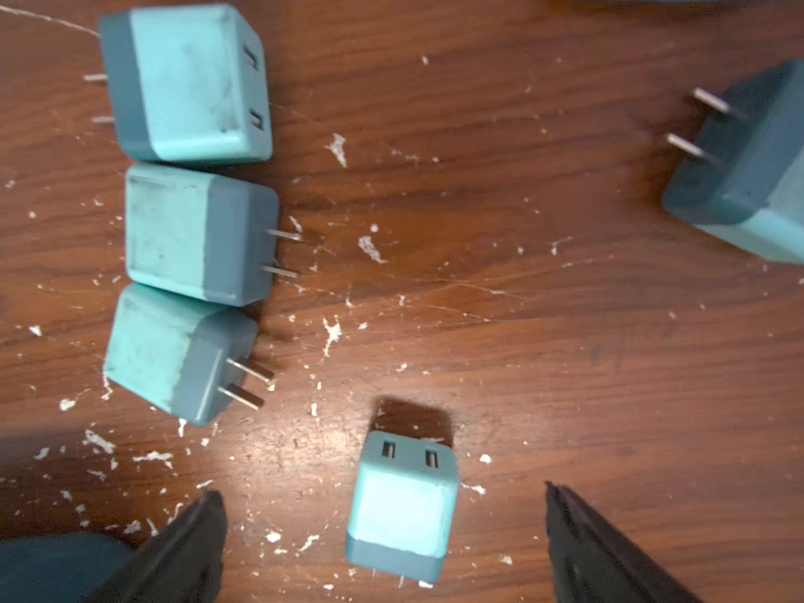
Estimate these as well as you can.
Operator: how wide would u say the teal plug seen at (407, 470) is
[centimetres] A rough figure will do.
Robot: 4 centimeters.
Operator: What's the depth to the teal plug seen at (407, 470) (centimetres)? A rough figure will do.
Robot: 14 centimeters.
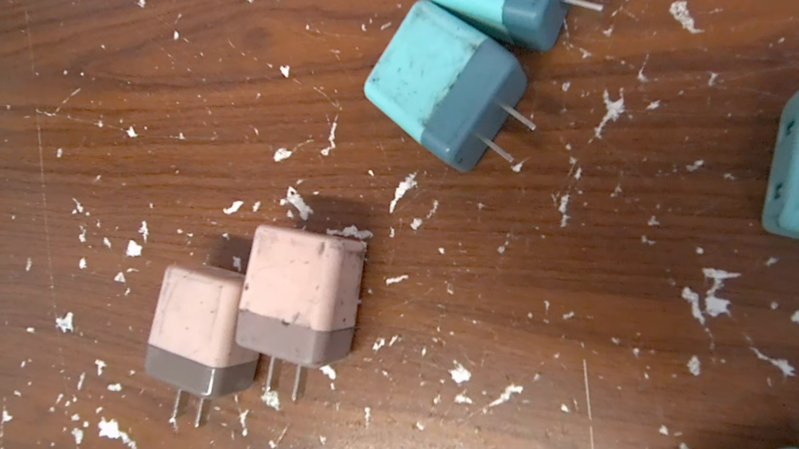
Operator: What's the depth to the teal plug seen at (447, 84) (centimetres)? A rough figure will do.
Robot: 17 centimeters.
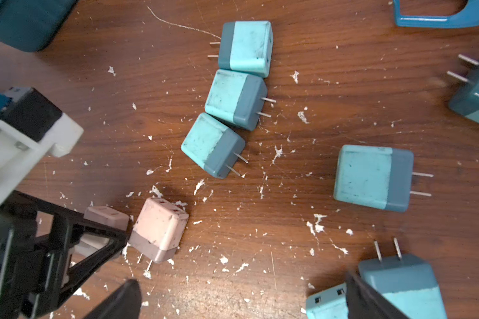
Operator: What's the depth to the teal plug seen at (212, 144) (centimetres)? A rough figure will do.
Robot: 19 centimeters.
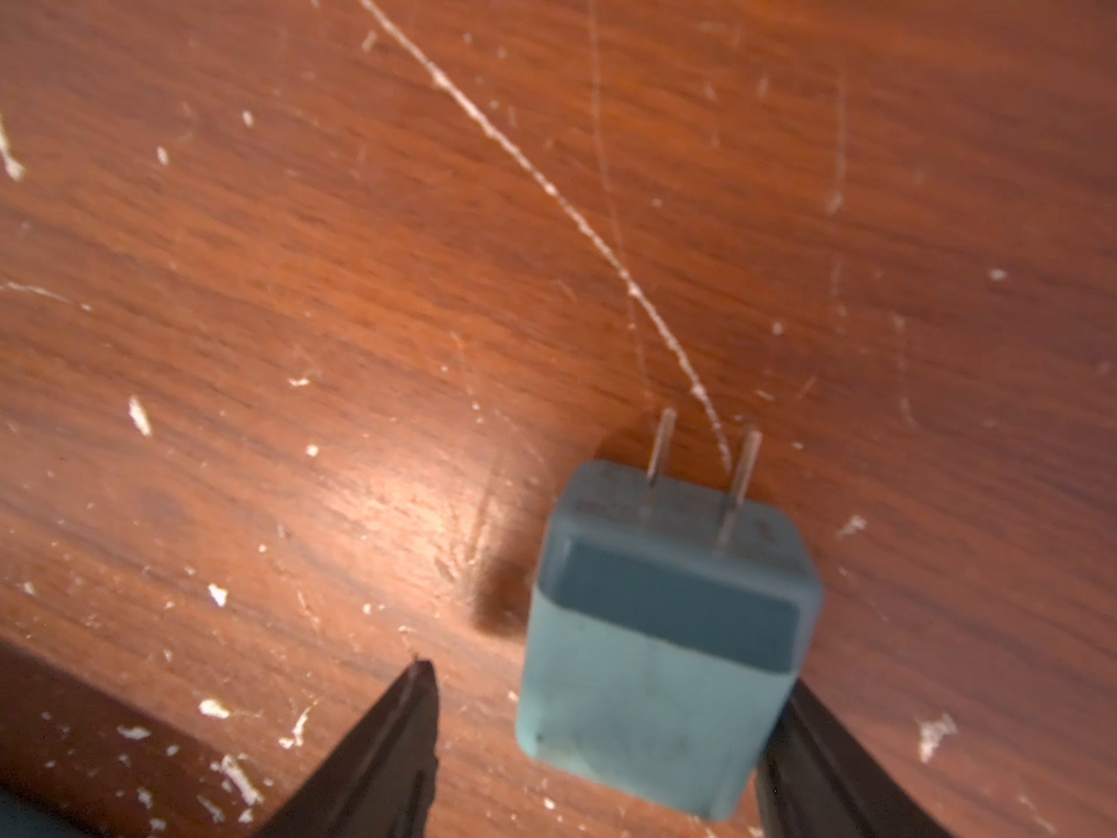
Operator: What's the depth to the teal plug (centimetres)? A rough figure will do.
Robot: 7 centimeters.
